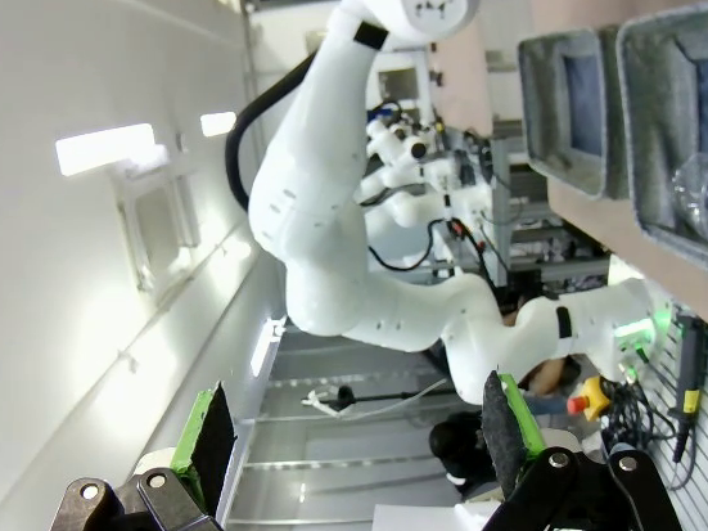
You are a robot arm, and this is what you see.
**Question:** Could you estimate how far the spot at (649, 309) is from the camera in centimetres? Tell me briefly.
**Answer:** It's roughly 74 cm from the lens.

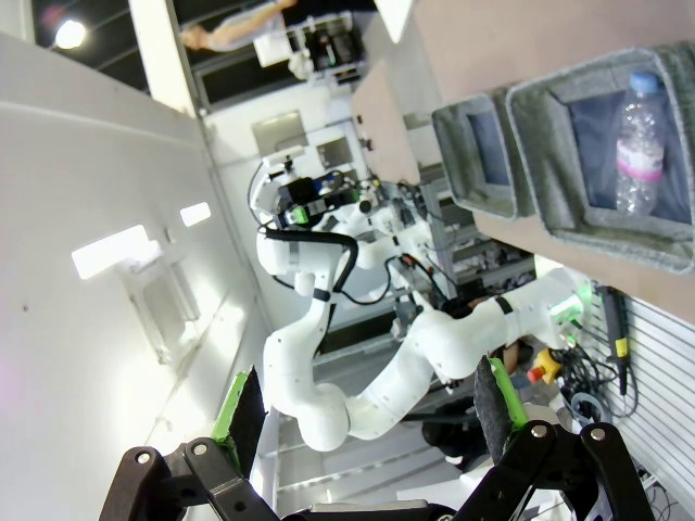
**Question:** Could you estimate how far the spot at (433, 234) is from the camera in centimetres? Tell me briefly.
**Answer:** It's roughly 183 cm from the lens.

